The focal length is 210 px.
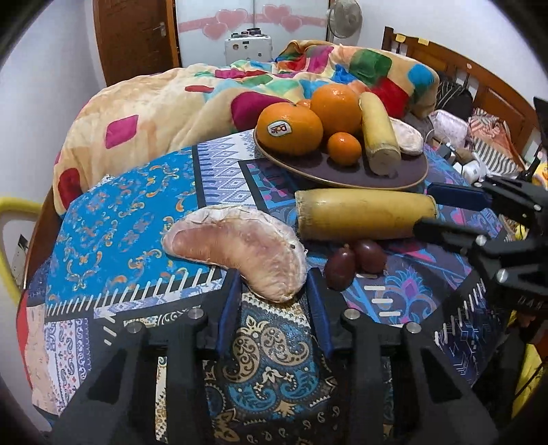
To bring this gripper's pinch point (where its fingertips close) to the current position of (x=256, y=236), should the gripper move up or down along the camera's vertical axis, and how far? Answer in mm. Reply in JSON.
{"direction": "up", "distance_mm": 26}

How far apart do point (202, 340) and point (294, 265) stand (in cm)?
6.7

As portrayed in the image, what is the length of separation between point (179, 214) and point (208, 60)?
77.22 inches

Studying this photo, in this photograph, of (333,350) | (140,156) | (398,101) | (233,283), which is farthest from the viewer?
(398,101)

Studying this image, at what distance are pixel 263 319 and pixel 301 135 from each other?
0.143 metres

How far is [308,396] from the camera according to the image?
80mm

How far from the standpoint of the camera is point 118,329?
0.100 m

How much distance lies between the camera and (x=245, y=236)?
0.126 meters

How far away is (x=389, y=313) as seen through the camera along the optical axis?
108 millimetres

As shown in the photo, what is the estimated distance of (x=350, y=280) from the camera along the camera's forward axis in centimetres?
12.1

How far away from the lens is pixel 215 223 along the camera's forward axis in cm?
13.3

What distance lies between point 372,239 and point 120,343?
0.482 ft

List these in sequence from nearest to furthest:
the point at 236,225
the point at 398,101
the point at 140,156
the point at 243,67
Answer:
the point at 236,225 → the point at 140,156 → the point at 398,101 → the point at 243,67

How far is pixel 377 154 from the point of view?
0.164 metres

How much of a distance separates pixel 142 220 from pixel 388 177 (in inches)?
9.08

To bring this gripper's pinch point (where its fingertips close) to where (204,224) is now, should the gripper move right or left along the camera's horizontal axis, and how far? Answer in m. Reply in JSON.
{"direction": "left", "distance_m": 0.047}

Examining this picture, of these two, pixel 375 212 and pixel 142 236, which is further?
pixel 142 236

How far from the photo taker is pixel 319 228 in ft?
0.413

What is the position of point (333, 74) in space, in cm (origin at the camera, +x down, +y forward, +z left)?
(-53.9, 62.0, -21.5)

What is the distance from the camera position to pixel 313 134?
0.173 metres

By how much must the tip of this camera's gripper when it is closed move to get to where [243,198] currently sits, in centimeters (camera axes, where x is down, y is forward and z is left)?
(-5.3, 4.3, 2.6)

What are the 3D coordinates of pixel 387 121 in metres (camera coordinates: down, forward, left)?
(-0.104, 0.180, -0.118)

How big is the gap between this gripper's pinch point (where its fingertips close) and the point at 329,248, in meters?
0.042

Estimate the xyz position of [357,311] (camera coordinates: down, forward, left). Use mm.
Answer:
(38, 77, -35)

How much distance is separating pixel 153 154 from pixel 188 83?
1.202 feet

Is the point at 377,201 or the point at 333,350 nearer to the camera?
the point at 333,350

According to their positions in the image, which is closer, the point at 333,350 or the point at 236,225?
the point at 333,350
